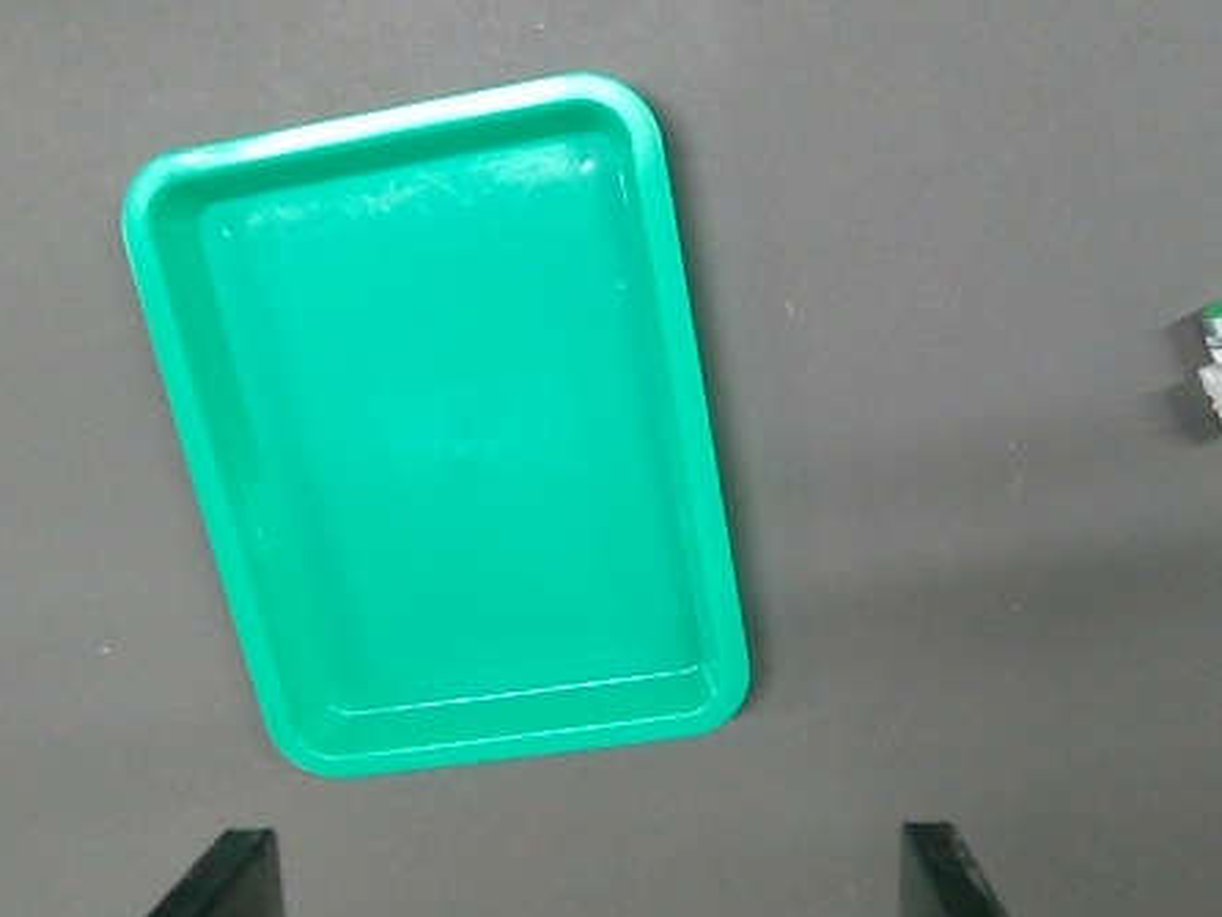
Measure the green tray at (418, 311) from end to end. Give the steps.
Physical size ≈ 33.1 cm
Edge pixels: (379, 112), (496, 755)
Size in the image = √((496 - 379)² + (755 - 112)²) = 654 px
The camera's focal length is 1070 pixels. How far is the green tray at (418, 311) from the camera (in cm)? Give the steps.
Depth = focal length · physical size / size in the image = 1070 · 33.1 / 654 = 54.2 cm
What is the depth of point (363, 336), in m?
0.542
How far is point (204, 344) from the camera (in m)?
0.537
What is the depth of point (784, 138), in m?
0.503
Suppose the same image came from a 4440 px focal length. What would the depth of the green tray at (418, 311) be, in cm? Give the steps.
Depth = focal length · physical size / size in the image = 4440 · 33.1 / 654 = 224.7 cm
